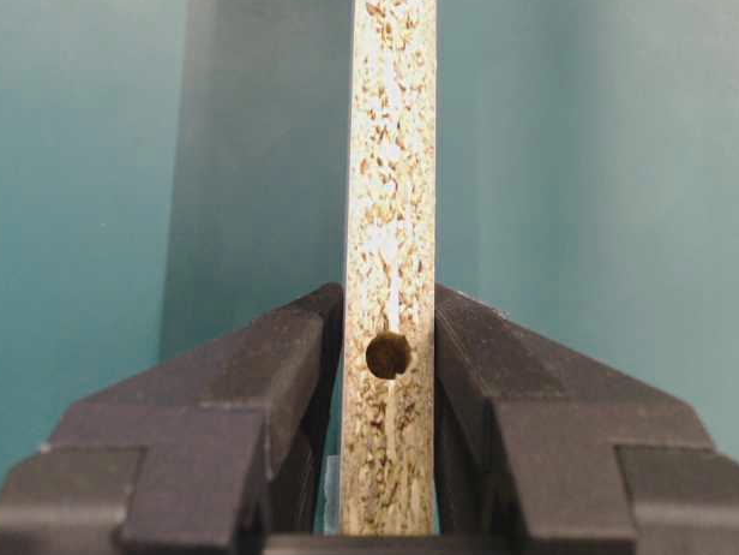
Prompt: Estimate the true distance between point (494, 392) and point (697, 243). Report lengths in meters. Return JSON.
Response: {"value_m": 0.119}

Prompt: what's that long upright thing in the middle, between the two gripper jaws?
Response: a piece of particle board, seen edge-on

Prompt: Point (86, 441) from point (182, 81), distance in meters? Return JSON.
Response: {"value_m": 0.126}

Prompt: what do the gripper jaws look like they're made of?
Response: they look like dark plastic.

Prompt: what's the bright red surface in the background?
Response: the background surface isn't red, it's a teal or blue-green colour.

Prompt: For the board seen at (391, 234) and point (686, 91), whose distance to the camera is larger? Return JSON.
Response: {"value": "point (686, 91)"}

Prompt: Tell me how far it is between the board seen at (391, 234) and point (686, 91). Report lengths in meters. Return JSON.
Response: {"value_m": 0.105}

